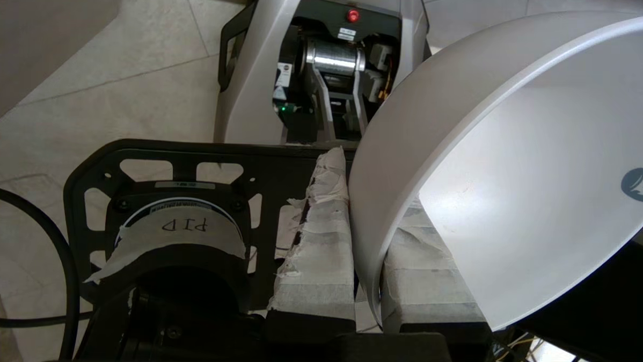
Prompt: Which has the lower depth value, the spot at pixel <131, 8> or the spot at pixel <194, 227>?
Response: spot at pixel <194, 227>

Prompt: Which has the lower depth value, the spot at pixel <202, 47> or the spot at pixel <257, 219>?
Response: spot at pixel <257, 219>

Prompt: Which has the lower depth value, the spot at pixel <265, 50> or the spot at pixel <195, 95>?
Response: spot at pixel <265, 50>

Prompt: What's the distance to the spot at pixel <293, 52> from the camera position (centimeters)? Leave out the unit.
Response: 88.4

